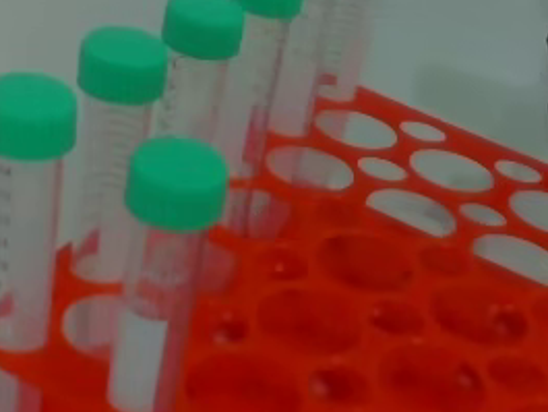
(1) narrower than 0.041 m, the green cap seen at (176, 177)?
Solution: Yes.
